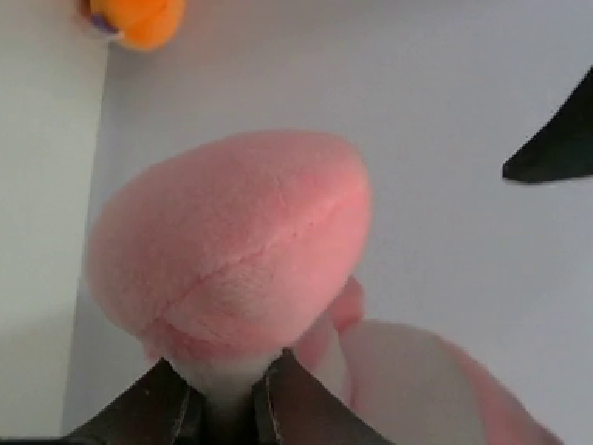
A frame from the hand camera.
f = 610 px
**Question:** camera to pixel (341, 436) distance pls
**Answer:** The camera depth at pixel (341, 436) is 3.1 inches.

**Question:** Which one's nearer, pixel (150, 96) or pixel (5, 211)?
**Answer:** Between pixel (5, 211) and pixel (150, 96), the nearer to the camera turns out to be pixel (5, 211).

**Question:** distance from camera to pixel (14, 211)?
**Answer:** Relative to the camera, pixel (14, 211) sits at a depth of 21.7 inches.

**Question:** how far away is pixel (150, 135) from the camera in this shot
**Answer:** Pixel (150, 135) lies at roughly 27.7 inches from the camera.

